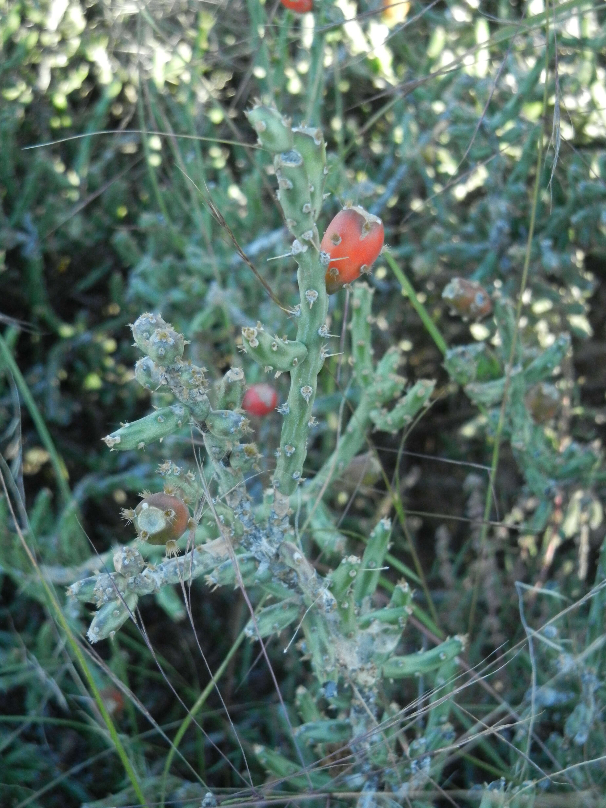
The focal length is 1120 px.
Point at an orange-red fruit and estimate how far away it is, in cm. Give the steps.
Location: (351, 246)
Edges: (331, 294), (365, 211)
Size in the image = √((365 − 331)² + (294 − 211)²) = 90 px
True size ≈ 2.0 cm
Depth = focal length × true size ÷ size in the image = 1120 × 2.0 ÷ 90 = 24.9 cm
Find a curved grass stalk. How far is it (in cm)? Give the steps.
Location: (516, 334)
Edges: (468, 629), (545, 19)
Size in the image = √((545 − 468)² + (629 − 19)²) = 615 px
True size ≈ 19.1 cm
Depth = focal length × true size ÷ size in the image = 1120 × 19.1 ÷ 615 = 34.8 cm
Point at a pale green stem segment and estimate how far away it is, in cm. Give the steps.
Location: (312, 280)
Edges: (286, 507), (289, 122)
Size in the image = √((289 − 286)² + (507 − 122)²) = 385 px
True size ≈ 8.4 cm
Depth = focal length × true size ÷ size in the image = 1120 × 8.4 ÷ 385 = 24.4 cm
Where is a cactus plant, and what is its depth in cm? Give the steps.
Location: (268, 543)
Edges: (249, 116), (297, 781)
Size in the image = √((297 − 249)² + (781 − 116)²) = 667 px
True size ≈ 16.1 cm
Depth = focal length × true size ÷ size in the image = 1120 × 16.1 ÷ 667 = 27.0 cm
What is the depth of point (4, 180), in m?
0.464
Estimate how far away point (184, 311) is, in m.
0.454
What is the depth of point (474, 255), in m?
0.435
